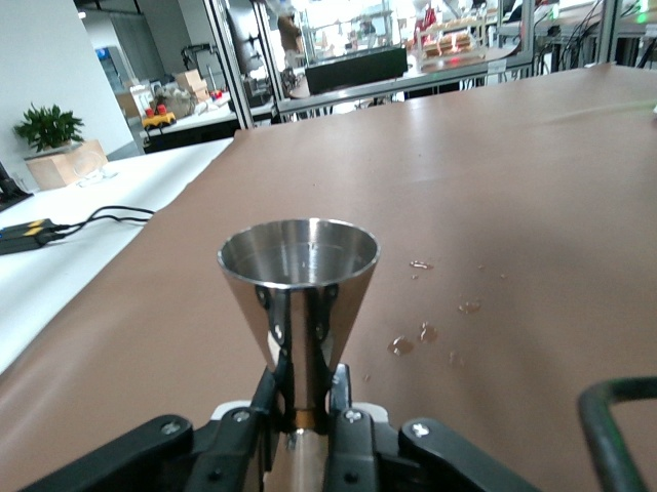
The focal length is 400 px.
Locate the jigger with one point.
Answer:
(299, 278)

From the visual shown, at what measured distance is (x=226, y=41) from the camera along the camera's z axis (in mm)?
1274

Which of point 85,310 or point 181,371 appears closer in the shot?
point 181,371

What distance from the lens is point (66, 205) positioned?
103.2 cm

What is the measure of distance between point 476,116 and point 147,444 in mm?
1040

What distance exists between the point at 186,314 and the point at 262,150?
74.2 centimetres

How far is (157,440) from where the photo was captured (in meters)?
0.105

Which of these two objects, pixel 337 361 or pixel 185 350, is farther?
pixel 185 350

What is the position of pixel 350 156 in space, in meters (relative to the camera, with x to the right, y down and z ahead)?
(0.042, -0.208, 0.880)

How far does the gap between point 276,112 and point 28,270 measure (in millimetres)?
1488

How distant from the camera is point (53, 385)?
0.386 metres

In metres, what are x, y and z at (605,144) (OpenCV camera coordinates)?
(0.459, -0.179, 0.661)

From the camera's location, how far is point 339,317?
0.110 metres

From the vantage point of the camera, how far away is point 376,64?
1.896m

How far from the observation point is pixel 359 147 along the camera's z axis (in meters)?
0.934

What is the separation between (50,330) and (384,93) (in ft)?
5.723

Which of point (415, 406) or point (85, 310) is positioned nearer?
point (415, 406)

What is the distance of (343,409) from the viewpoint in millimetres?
126
